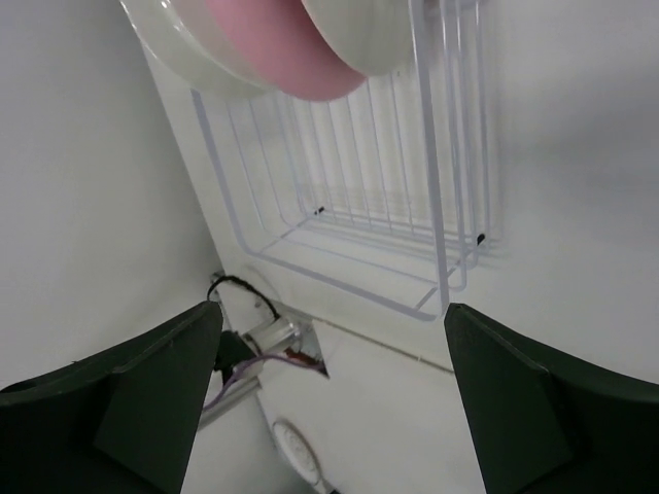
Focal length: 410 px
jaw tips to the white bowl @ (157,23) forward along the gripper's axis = 0.26 m
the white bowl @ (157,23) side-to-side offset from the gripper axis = Left by 0.13 m
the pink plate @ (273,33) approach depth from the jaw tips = 0.15 m
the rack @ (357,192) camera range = 0.48 m
